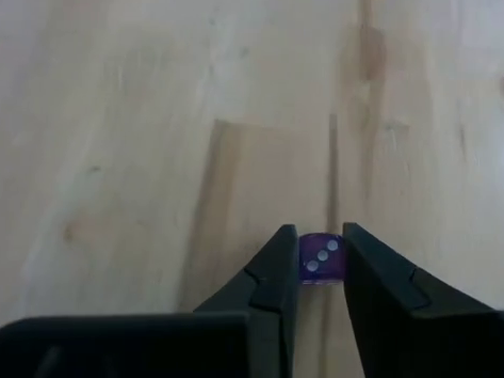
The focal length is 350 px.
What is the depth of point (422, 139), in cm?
14.0
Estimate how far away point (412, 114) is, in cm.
14.4
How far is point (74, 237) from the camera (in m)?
0.102
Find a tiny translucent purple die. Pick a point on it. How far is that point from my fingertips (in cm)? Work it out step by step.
Where the fingertips would meet: pixel (326, 244), depth ≈ 10.9 cm
Tiny translucent purple die: pixel (322, 246), depth ≈ 10.2 cm
Forward = object depth − fingertip depth = 10.2 − 10.9 = -0.7 cm
Right of the fingertips ≈ -0.2 cm
Down from the fingertips ≈ -0.1 cm
Straight-line distance = √(forward² + right² + down²) = √((-0.7)² + (-0.2)² + (-0.1)²) = 0.7 cm
